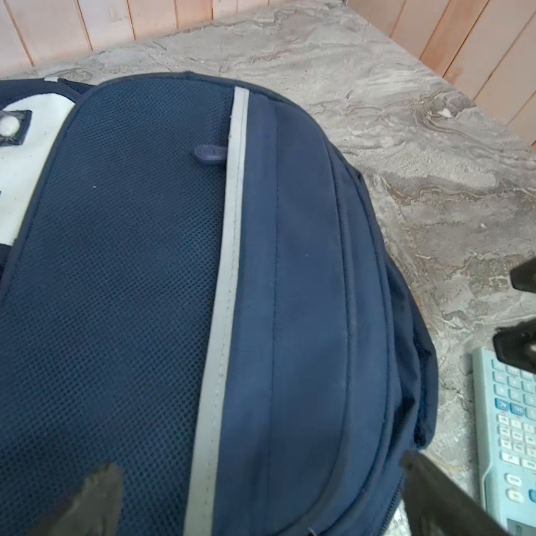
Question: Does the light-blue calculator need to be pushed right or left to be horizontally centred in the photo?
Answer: left

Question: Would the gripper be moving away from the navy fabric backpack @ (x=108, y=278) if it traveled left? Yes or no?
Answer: no

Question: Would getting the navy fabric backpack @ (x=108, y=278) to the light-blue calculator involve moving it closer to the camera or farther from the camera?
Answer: farther

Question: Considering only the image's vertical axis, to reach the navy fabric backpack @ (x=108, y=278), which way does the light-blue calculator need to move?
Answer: up

